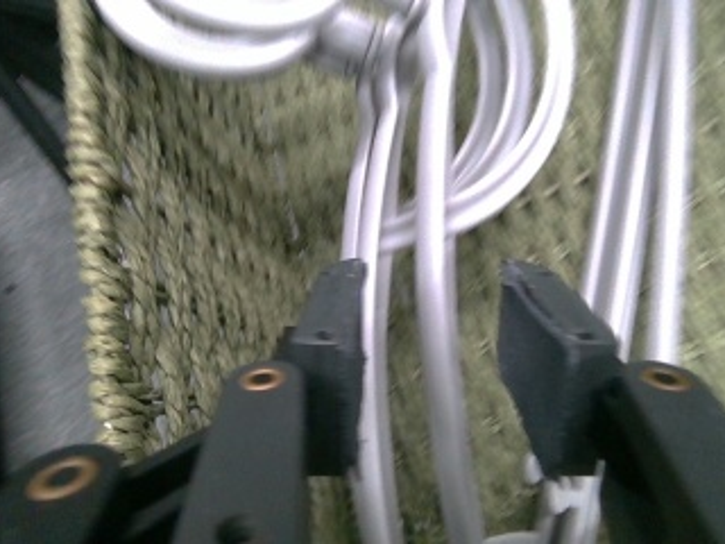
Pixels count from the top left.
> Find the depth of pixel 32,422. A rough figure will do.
About 960 millimetres.
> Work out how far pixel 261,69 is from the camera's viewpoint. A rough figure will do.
It's 139 millimetres away.
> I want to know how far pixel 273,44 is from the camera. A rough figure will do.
138 millimetres.
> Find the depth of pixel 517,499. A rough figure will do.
Around 170 millimetres.
